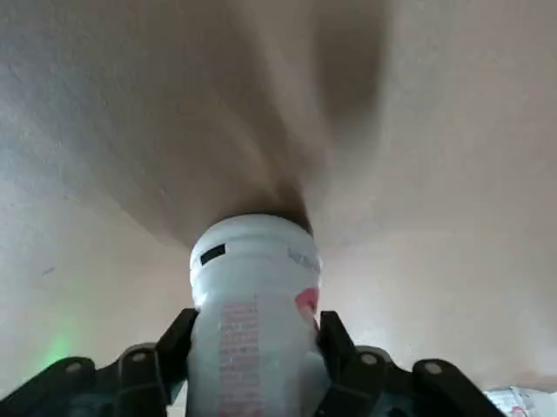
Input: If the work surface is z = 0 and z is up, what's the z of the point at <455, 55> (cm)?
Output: Around 0.0 cm
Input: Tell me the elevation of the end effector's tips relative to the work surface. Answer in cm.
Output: Around 3.7 cm
